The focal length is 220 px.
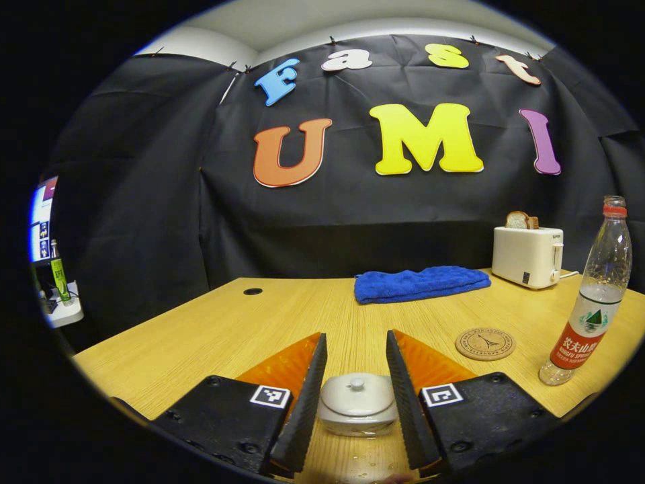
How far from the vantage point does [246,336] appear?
306mm

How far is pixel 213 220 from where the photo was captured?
0.801 metres

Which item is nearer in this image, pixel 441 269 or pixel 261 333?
pixel 261 333

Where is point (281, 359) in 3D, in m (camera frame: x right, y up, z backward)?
(-0.026, -0.075, -0.104)

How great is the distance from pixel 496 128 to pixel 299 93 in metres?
0.782

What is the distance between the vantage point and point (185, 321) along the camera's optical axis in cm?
34.5

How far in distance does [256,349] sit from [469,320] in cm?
33.8

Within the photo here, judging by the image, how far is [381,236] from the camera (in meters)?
0.594

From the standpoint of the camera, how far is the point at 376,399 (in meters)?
0.078

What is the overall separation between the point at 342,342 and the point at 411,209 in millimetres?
451

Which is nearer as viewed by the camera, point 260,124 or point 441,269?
point 441,269

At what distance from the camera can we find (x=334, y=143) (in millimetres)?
643

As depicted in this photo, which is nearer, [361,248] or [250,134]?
[361,248]

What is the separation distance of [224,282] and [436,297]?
0.763 m

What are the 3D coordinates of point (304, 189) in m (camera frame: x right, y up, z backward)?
(-0.061, 0.191, -0.670)

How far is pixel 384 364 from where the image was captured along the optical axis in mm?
212

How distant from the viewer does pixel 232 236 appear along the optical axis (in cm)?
78.0

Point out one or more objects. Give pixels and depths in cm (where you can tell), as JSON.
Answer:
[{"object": "white toaster", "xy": [528, 256], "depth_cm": 30.3}, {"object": "wooden table", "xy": [199, 335], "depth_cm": 29.4}, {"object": "monitor", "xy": [41, 218]}, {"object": "small white teapot", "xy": [357, 407], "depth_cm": 7.4}, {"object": "round coaster", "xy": [485, 343], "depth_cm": 18.9}, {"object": "folded blue towel", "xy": [421, 284], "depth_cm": 41.6}]
